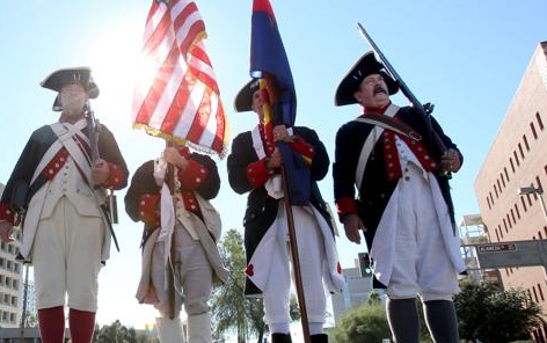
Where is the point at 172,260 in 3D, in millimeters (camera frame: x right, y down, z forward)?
(-724, 630, 3703)

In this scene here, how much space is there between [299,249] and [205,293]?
2.43 ft

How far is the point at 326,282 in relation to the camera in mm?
3747

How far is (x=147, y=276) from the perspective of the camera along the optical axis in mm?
3674

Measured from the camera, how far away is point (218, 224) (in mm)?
4032

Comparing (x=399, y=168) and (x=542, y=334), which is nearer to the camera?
(x=399, y=168)

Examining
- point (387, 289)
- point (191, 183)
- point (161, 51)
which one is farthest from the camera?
point (161, 51)

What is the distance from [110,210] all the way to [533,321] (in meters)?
43.6

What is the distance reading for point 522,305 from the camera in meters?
41.6

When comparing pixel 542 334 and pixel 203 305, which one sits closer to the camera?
pixel 203 305

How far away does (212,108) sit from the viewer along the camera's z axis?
4.68 meters

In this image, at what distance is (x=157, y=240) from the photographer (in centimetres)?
378

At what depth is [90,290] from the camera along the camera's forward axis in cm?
380

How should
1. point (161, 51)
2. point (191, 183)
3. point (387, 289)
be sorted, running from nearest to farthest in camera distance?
point (387, 289), point (191, 183), point (161, 51)

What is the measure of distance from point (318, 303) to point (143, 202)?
149cm

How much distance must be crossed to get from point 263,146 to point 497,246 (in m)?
22.4

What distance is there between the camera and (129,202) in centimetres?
411

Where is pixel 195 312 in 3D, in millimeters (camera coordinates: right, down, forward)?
(-552, 987, 3661)

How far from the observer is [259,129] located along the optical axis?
4184 millimetres

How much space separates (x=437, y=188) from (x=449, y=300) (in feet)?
2.43

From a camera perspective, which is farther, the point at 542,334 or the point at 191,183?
the point at 542,334

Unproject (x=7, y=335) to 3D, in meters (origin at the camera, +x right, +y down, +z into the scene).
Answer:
(-31.13, 19.17, 59.87)

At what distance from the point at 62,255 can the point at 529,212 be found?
48968 mm
